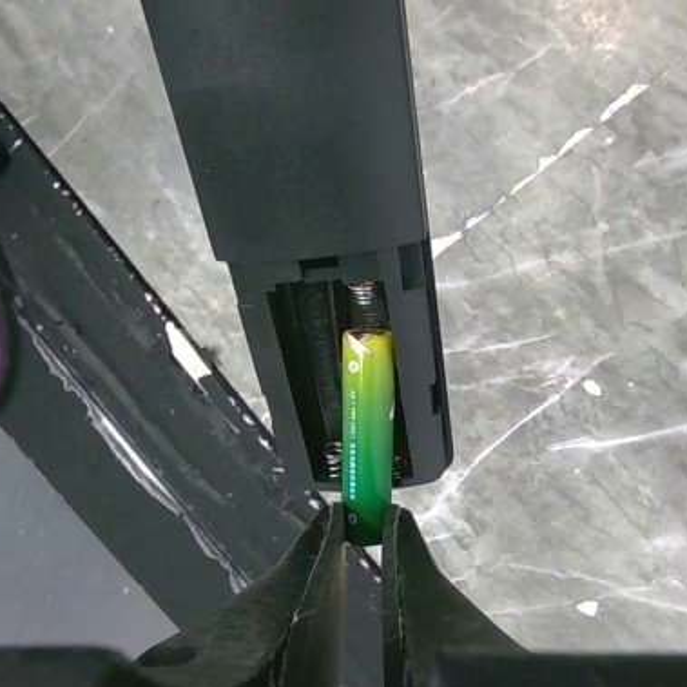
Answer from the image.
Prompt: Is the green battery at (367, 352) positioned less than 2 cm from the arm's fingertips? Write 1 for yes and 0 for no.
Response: 0

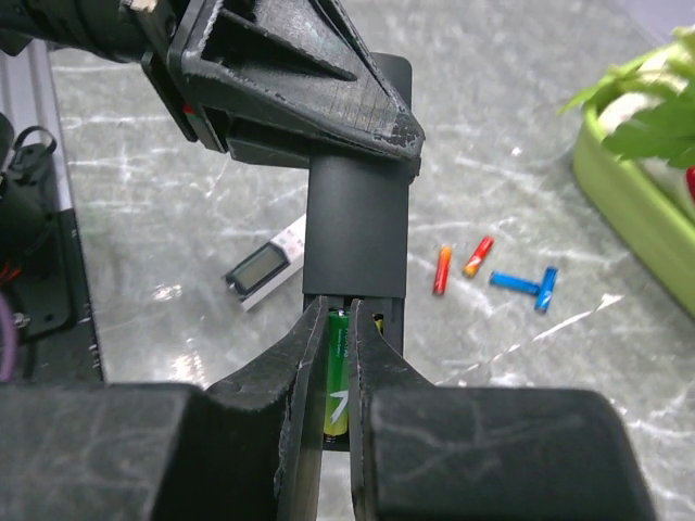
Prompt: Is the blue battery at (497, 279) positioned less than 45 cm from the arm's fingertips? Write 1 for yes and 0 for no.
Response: 1

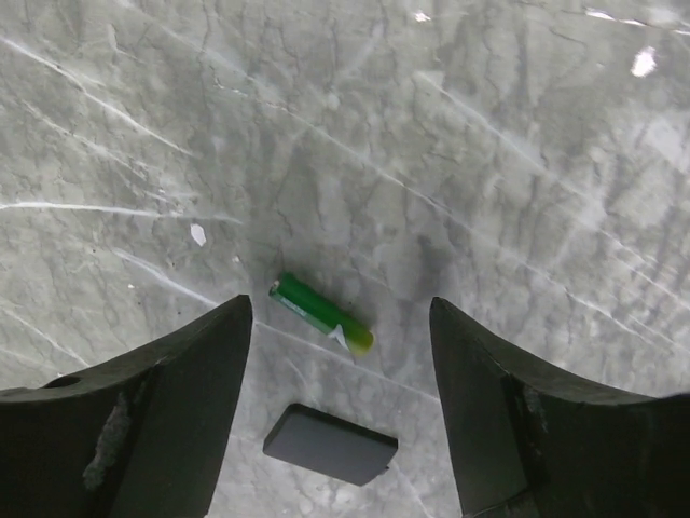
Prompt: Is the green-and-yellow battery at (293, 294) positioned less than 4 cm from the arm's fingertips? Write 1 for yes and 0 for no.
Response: 1

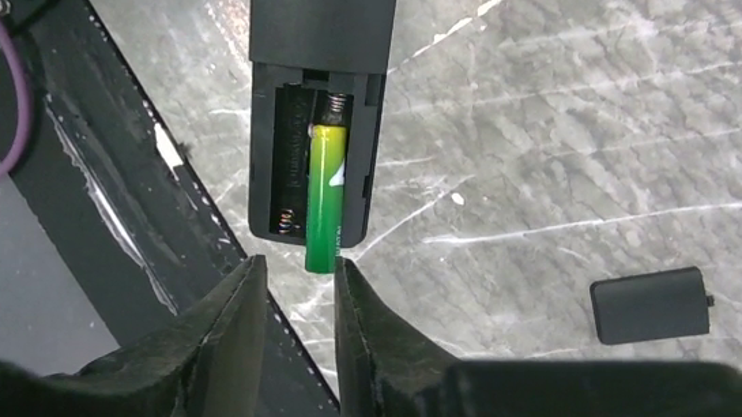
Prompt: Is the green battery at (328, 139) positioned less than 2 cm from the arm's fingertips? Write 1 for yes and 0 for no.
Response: 0

